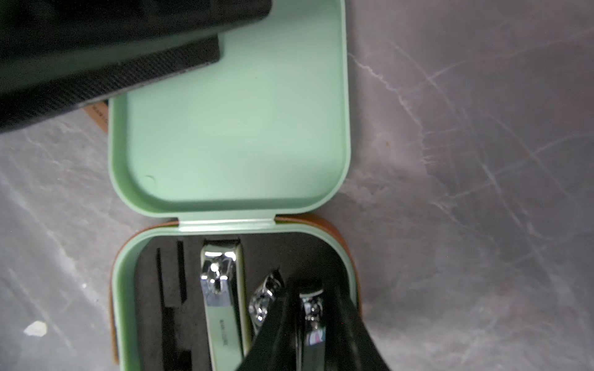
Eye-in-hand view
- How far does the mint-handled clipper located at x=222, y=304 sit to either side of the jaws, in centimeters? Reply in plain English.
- With respect to the gripper tips, the lateral displacement of the mint-handled clipper located at x=222, y=304 is 3.8 centimeters left.
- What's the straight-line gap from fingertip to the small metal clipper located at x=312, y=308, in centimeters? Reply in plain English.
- The distance from the fingertips to the small metal clipper located at x=312, y=308 is 0.7 centimeters.
